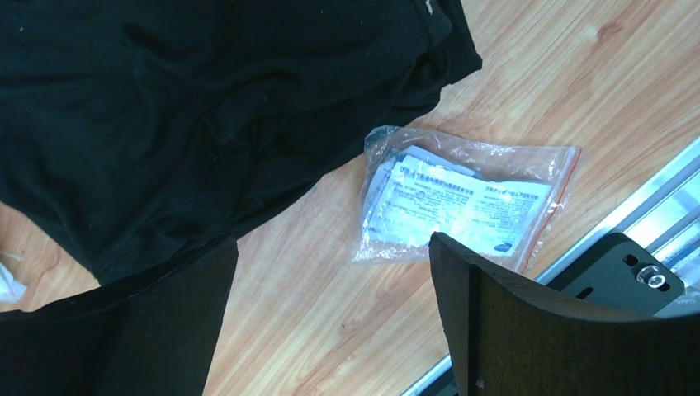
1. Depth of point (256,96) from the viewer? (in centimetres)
12.2 centimetres.
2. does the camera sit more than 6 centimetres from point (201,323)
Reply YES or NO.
YES.
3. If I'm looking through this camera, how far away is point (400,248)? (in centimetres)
19.5 centimetres.
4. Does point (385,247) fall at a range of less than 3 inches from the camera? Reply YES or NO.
NO.
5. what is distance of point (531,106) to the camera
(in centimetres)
17.9 centimetres.
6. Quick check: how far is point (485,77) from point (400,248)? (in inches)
3.8 inches.
